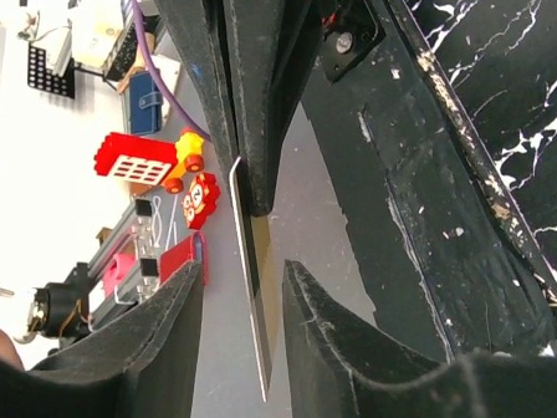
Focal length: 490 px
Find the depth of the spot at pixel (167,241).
29.0 inches

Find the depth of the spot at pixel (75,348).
3.1 inches

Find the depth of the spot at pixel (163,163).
26.2 inches

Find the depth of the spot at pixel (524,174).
12.6 inches

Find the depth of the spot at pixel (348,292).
16.8 inches

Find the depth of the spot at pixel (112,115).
107.5 inches

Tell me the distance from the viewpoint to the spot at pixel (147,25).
34.5 inches

